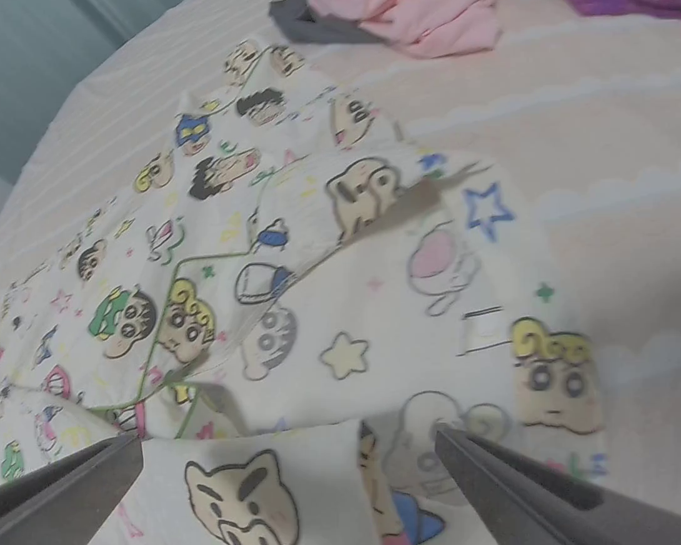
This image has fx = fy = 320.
Prompt: Looking at this photo, what's the depth of point 353,50, in cm?
Response: about 26.5cm

Prompt: What is the distance between point 192,419 and point 353,50, measured point to point, in cm?
Response: about 31.4cm

Prompt: Identify whichever of point 296,390 and point 312,73 lies farther from the camera.
Response: point 312,73

Prompt: Judging from the image, how far is point 424,53 from point 312,73, in cm?
Response: about 9.5cm

Prompt: What's the z-distance of point 424,53 from the camera, in cm?
Response: about 22.0cm

